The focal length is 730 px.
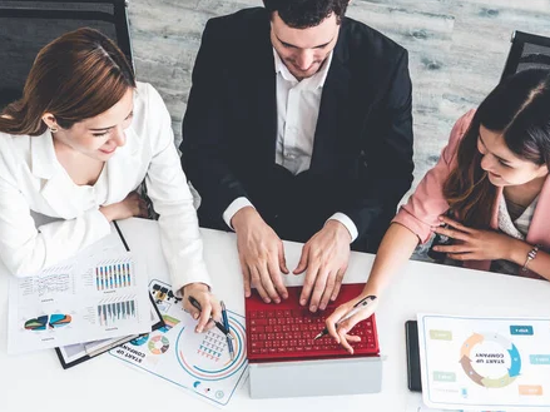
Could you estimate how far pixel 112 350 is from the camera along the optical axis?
1577 millimetres

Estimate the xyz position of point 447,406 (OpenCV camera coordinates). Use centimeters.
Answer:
(35, 41, 150)

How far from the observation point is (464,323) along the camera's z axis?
1608 mm

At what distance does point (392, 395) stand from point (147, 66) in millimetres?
2004

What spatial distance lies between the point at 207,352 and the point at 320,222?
2.25 ft

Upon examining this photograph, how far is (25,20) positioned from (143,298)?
83 cm

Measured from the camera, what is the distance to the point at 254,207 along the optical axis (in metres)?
2.02

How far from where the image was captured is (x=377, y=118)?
6.19 ft

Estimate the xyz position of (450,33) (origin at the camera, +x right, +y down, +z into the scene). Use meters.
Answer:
(0.77, -0.76, 3.19)

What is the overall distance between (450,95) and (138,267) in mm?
1782

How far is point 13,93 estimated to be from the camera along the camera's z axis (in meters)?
2.08

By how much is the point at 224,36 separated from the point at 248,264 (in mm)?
587

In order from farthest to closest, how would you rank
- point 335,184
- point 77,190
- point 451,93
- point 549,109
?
point 451,93 → point 335,184 → point 77,190 → point 549,109

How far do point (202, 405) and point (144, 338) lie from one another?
0.64 feet

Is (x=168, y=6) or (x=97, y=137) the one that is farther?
(x=168, y=6)

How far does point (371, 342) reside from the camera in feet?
5.03

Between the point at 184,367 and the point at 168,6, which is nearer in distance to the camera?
the point at 184,367

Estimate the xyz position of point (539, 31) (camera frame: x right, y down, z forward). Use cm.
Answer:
(116, -76, 318)

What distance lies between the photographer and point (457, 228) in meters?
1.82

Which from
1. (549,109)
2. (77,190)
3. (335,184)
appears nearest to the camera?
(549,109)

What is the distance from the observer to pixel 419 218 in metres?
1.78

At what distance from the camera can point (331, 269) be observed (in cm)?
165
